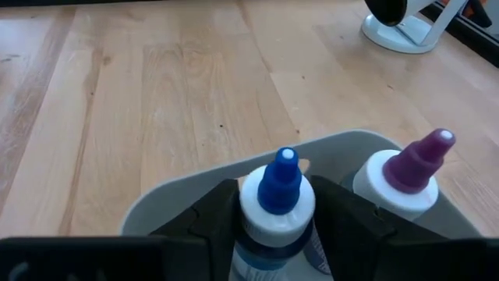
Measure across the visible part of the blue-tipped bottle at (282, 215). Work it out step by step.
Real size: about 2.3 cm
Edges: (242, 211), (310, 219)
Size in the image = sqrt((310 - 242)^2 + (219 - 211)^2) = 68 px
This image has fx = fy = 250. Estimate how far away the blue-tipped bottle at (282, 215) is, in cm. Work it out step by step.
Distance from the camera = focal length * real size / size in the image = 250 * 2.3 / 68 = 8.5 cm
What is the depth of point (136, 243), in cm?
3.6
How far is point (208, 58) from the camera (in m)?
0.306
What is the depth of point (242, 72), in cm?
29.3
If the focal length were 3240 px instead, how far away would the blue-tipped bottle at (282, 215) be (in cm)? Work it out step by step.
Distance from the camera = focal length * real size / size in the image = 3240 * 2.3 / 68 = 109.6 cm
